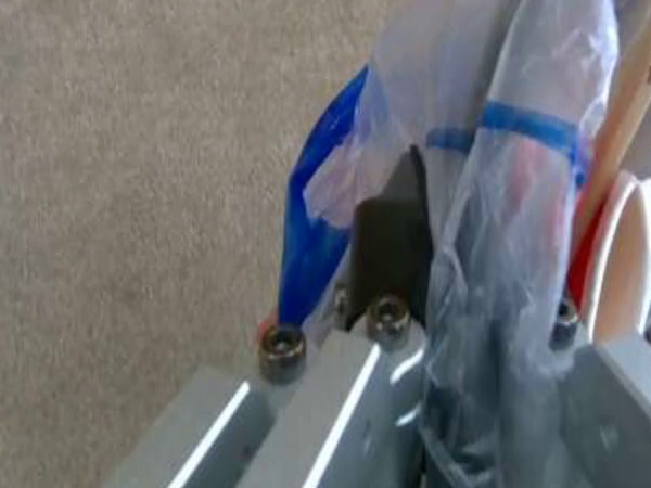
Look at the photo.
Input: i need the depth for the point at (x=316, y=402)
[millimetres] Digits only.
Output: 81
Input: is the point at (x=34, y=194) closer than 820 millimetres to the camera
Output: yes
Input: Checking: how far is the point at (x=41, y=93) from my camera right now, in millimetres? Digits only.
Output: 418
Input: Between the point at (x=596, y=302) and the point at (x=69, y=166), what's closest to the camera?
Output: point at (x=596, y=302)
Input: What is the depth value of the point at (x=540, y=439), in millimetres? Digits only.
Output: 92
